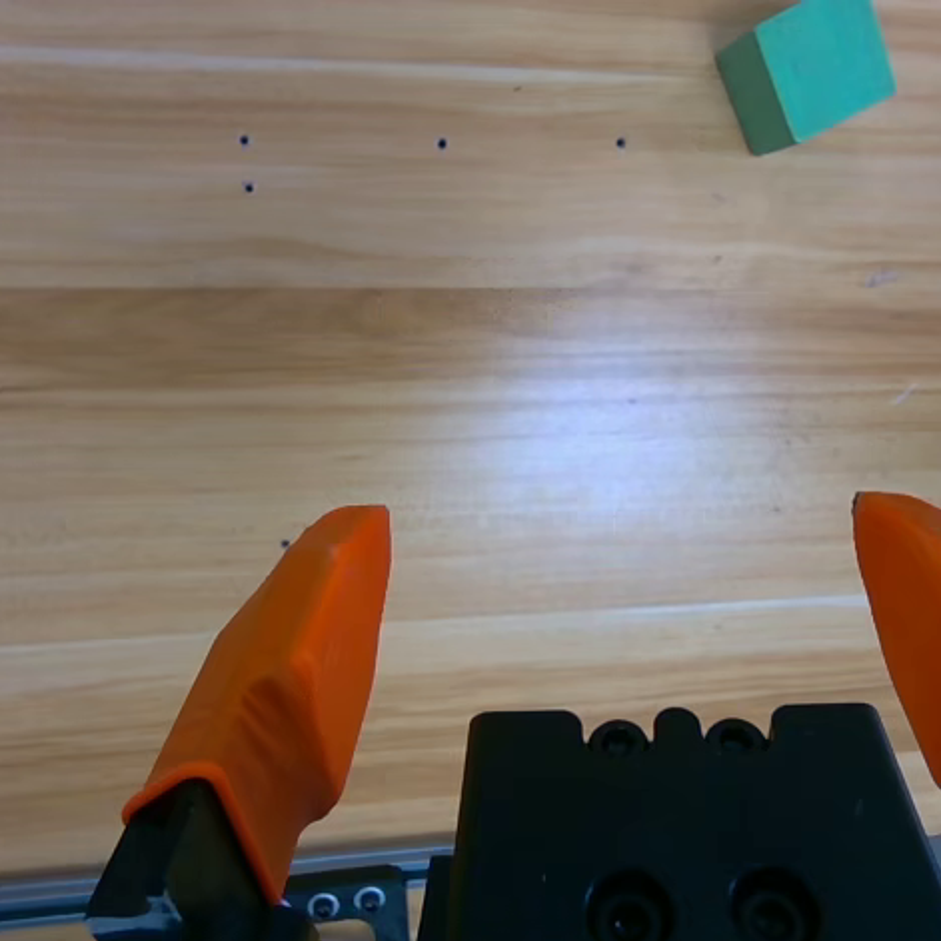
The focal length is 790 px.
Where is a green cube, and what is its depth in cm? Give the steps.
Pixel: (810, 68)
Opposite edges: (730, 99), (881, 40)
Size in pixels = √((881 - 730)² + (99 - 40)²) = 162 px
Physical size ≈ 5.4 cm
Distance from the camera = focal length · physical size / size in pixels = 790 · 5.4 / 162 = 26.3 cm
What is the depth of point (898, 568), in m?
0.12
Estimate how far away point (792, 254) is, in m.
0.32
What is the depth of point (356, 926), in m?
0.36
